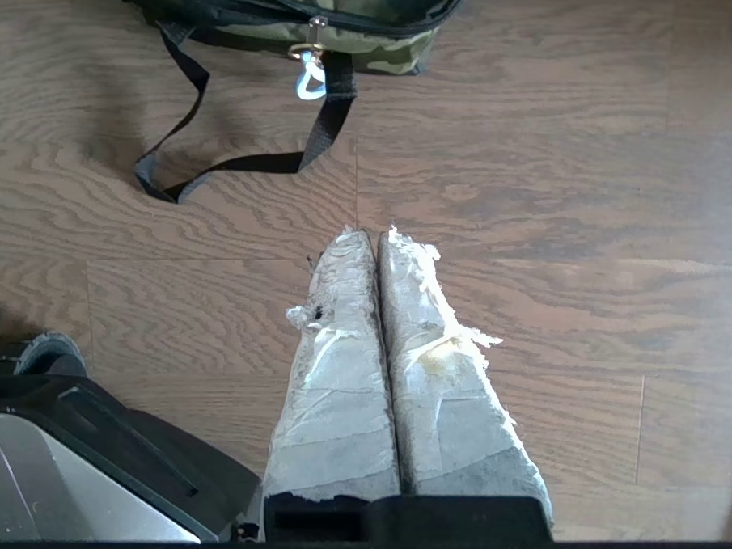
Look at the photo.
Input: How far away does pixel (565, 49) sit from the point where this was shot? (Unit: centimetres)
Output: About 54 cm from the camera.
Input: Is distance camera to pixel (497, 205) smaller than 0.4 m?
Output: no
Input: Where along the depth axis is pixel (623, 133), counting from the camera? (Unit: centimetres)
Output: Maybe 56 cm.
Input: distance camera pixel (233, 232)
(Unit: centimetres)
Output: I'd estimate 56 cm.
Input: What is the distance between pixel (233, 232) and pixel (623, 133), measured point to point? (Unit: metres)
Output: About 0.42 m.
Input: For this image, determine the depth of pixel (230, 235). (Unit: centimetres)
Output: Around 56 cm.
